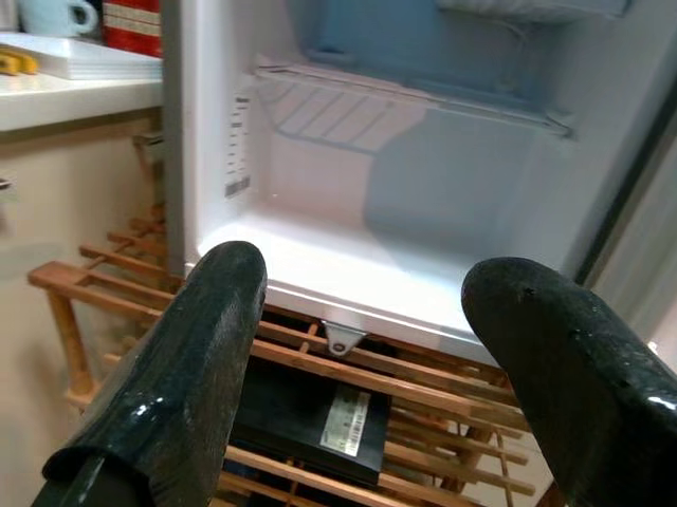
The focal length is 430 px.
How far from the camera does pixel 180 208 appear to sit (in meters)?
0.428

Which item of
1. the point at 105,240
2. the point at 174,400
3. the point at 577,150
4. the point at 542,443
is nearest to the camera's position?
the point at 174,400

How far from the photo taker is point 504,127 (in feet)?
1.598

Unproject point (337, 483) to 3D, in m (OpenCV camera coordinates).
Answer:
(-0.001, 0.258, 0.463)

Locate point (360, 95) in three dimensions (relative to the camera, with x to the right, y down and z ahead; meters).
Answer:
(0.026, -0.186, 0.520)

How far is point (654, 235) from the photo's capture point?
27.3cm

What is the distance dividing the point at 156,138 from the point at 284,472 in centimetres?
51.3

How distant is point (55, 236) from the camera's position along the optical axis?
540 millimetres

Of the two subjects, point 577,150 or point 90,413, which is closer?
point 90,413

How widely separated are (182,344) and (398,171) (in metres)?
0.509

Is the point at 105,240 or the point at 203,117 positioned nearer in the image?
the point at 203,117

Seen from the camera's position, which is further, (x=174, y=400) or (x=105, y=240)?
(x=105, y=240)

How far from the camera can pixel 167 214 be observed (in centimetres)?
43.5

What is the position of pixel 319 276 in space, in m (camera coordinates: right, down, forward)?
(-0.021, 0.031, 0.463)

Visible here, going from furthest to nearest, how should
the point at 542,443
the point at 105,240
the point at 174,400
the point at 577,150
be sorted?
1. the point at 105,240
2. the point at 577,150
3. the point at 542,443
4. the point at 174,400

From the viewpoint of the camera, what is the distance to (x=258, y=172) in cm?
54.9

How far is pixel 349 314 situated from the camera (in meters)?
0.431

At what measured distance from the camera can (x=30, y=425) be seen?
57.1 cm

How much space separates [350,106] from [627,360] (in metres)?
0.506

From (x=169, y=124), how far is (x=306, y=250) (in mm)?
200

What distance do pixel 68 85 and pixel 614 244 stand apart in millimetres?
606

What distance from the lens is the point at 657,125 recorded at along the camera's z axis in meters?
0.298

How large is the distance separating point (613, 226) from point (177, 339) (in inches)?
13.97
